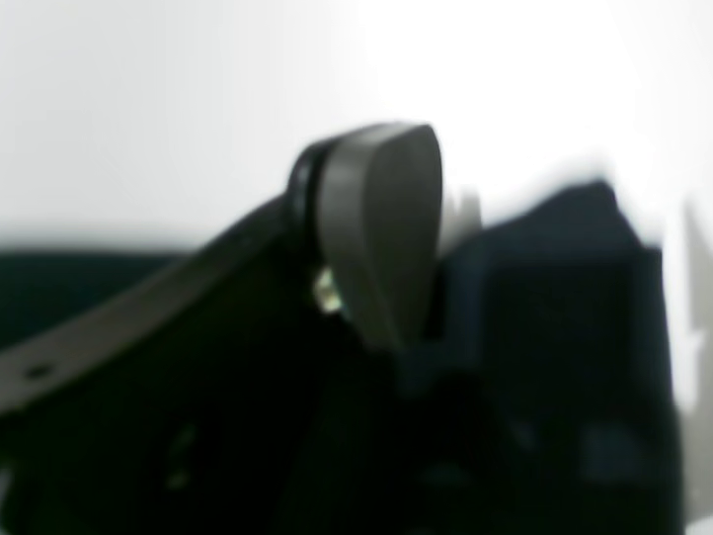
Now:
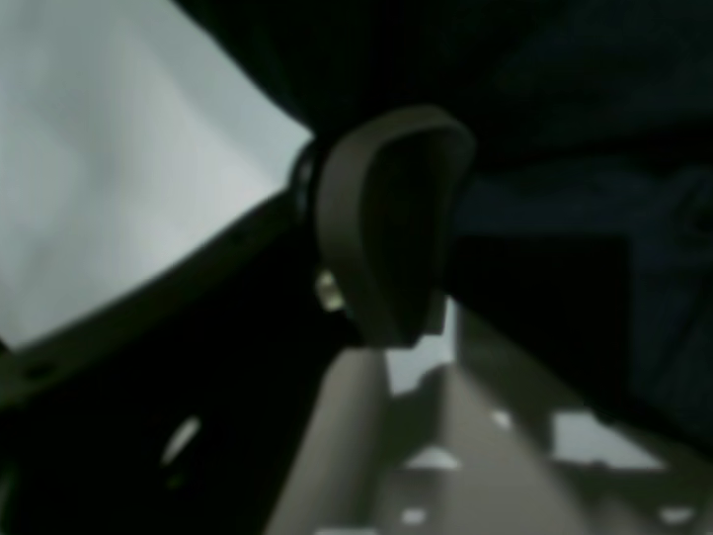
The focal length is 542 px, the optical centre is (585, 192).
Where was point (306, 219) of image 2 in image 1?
on the gripper
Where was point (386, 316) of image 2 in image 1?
on the gripper
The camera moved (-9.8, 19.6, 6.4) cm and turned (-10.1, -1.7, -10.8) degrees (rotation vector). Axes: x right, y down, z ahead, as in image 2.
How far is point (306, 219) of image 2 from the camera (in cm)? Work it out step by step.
In image 1: it moves with the camera, so can't triangulate
Depth by eye ≈ 7.3 cm
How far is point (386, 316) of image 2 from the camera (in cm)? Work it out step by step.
In image 1: it moves with the camera, so can't triangulate
Depth by eye ≈ 8.2 cm
